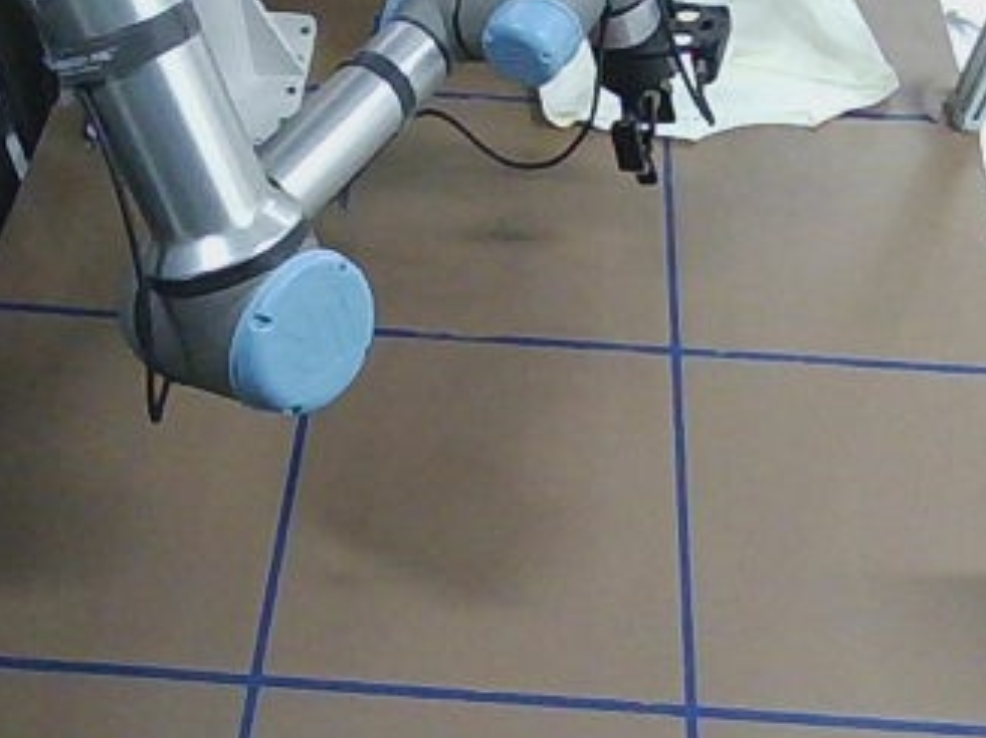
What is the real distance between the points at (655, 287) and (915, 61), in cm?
55.6
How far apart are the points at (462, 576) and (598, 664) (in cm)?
15.3
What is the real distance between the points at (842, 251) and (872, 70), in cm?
31.2
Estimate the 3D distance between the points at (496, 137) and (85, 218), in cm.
52.0
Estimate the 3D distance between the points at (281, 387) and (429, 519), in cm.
40.7
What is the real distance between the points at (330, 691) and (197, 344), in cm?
40.7
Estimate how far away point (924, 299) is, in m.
1.281
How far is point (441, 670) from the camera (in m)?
1.026
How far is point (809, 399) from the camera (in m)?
1.205
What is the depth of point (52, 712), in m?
1.003
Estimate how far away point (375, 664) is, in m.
1.029
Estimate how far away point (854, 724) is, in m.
1.001
